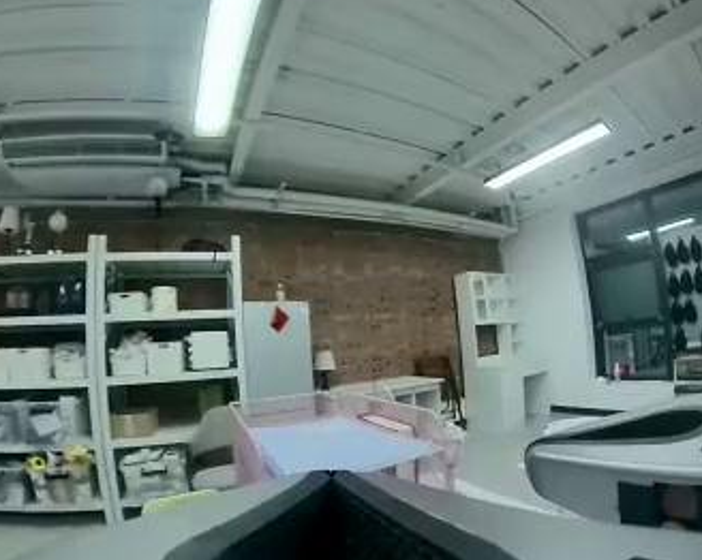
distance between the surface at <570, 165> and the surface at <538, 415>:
10 feet
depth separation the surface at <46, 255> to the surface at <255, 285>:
4 feet
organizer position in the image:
<435, 443>
